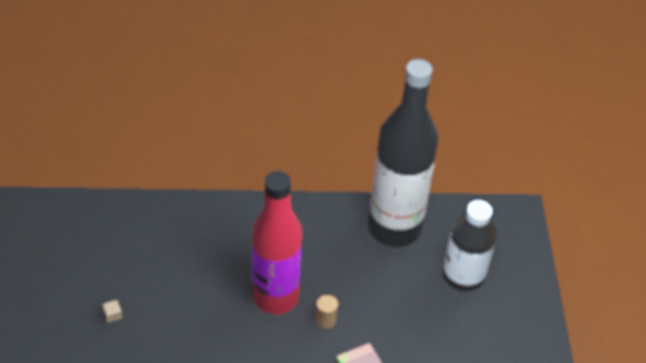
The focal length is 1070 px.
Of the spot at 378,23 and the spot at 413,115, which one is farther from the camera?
The spot at 378,23
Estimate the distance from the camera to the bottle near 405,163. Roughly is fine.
1.3 m
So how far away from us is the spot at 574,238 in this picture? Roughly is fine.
2.4 m
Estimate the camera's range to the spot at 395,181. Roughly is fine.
1.4 m
